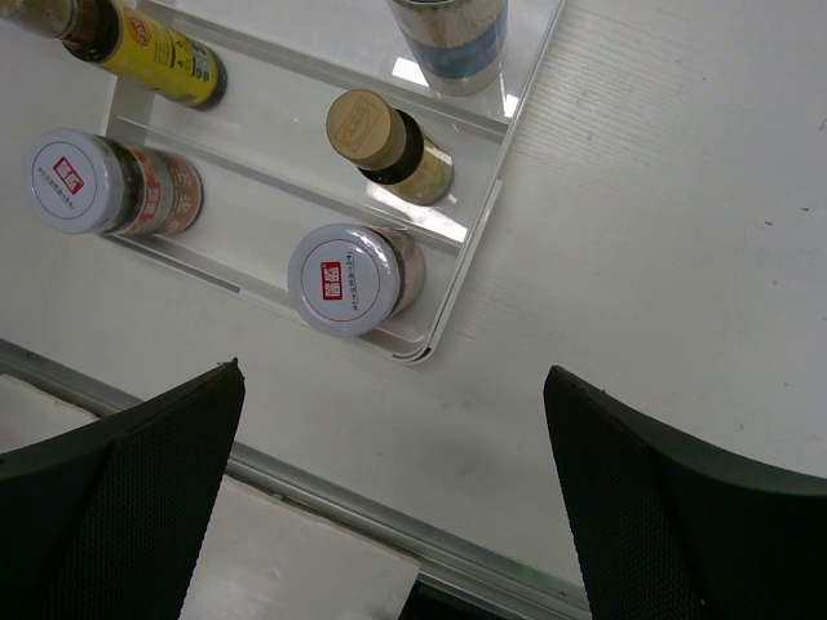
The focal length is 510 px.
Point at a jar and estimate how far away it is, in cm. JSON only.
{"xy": [354, 277], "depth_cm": 27.0}
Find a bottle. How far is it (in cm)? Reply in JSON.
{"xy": [105, 32], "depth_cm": 26.5}
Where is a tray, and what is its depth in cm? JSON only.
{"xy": [277, 184], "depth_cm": 37.1}
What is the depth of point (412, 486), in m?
0.401
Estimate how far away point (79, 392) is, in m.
0.442
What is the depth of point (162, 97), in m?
0.376
